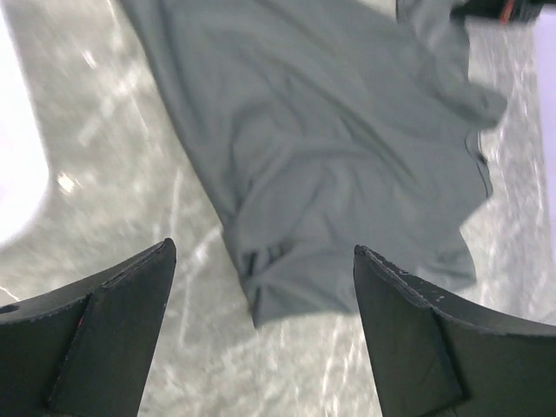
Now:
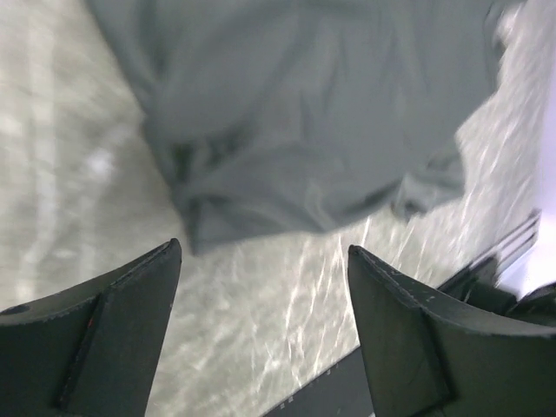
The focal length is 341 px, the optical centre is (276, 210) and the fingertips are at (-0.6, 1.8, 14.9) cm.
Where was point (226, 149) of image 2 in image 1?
[278, 254]
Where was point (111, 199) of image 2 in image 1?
[203, 277]
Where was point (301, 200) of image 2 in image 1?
[334, 289]
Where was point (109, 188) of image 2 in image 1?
[203, 268]
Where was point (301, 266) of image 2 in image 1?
[335, 339]
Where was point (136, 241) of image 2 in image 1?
[217, 307]
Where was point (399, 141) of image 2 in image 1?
[409, 238]
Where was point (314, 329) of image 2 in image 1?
[347, 400]
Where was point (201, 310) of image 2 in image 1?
[257, 368]
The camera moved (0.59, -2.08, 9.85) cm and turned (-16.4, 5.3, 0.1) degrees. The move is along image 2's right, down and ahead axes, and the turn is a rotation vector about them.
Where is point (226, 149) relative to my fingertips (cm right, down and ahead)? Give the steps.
In image 1: (278, 254)
Lens distortion: small
Without the rotation = (278, 254) rotated by (16.4, -5.3, -0.1) degrees = (246, 156)
Shift in x = 246 − 226 = 20 px
Pixels from centre = 246 − 276 = -30 px
Depth = (focal length × move right − pixels from centre × move ahead) ÷ shift = (341 × 0.59 − (-30) × 9.85) ÷ 20 = (201.19 − (-295.5)) ÷ 20 = 496.69 ÷ 20 = 24.8 cm
Right of the camera = (x − centre x) × depth ÷ focal length = (226 − 276) × 24.8 ÷ 341 = -3.6 cm
Down from the camera = (y − centre y) × depth ÷ focal length = (149 − 210) × 24.8 ÷ 341 = -4.4 cm
Offset = (right, down, depth) − fingertips = (-3.6, -4.4, 24.8) − (-0.6, 1.8, 14.9) = (-3.0, -6.2, 9.9) cm
Would the fingertips close on that exact spot? no
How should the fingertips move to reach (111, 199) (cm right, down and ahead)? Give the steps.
In image 1: (203, 277)
Lens distortion: small
Without the rotation = (203, 277) rotated by (16.4, -5.3, -0.1) degrees = (170, 179)
Shift in x = 170 − 111 = 59 px
Pixels from centre = 170 − 276 = -106 px
Depth = (focal length × move right − pixels from centre × move ahead) ÷ shift = (341 × 0.59 − (-106) × 9.85) ÷ 59 = (201.19 − (-1044.1)) ÷ 59 = 1245.29 ÷ 59 = 21.1 cm
Right of the camera = (x − centre x) × depth ÷ focal length = (111 − 276) × 21.1 ÷ 341 = -10.2 cm
Down from the camera = (y − centre y) × depth ÷ focal length = (199 − 210) × 21.1 ÷ 341 = -0.7 cm
Offset = (right, down, depth) − fingertips = (-10.2, -0.7, 21.1) − (-0.6, 1.8, 14.9) = (-9.6, -2.5, 6.2) cm
Would the fingertips close on that exact spot? no
